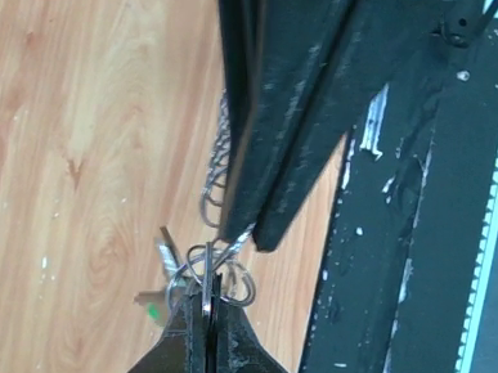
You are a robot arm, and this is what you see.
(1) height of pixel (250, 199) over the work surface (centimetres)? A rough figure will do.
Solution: 30
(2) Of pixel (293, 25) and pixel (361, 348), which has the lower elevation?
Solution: pixel (361, 348)
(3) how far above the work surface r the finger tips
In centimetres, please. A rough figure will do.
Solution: 29
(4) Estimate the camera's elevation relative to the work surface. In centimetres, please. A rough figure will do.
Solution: 44
